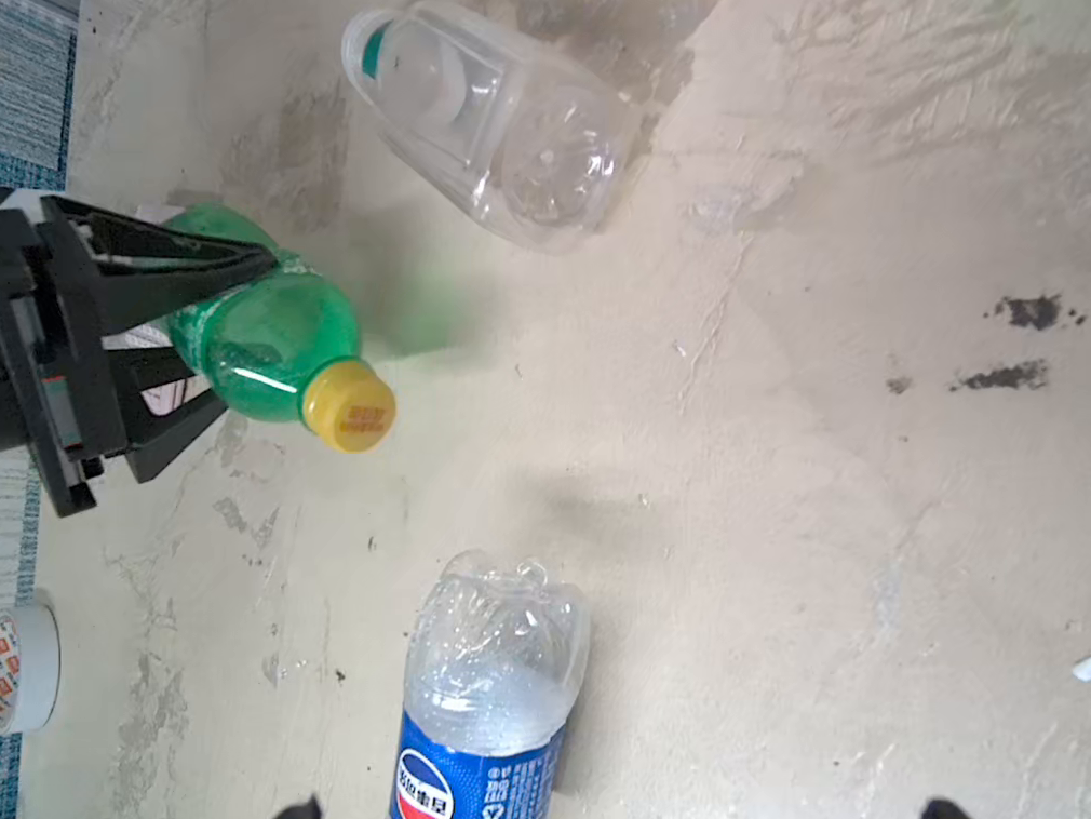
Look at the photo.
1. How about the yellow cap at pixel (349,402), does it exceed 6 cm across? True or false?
False
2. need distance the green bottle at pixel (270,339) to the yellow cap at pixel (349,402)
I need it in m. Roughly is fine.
Roughly 0.04 m
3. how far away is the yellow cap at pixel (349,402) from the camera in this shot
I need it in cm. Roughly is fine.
Roughly 26 cm
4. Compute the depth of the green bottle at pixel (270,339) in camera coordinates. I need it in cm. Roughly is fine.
Roughly 26 cm
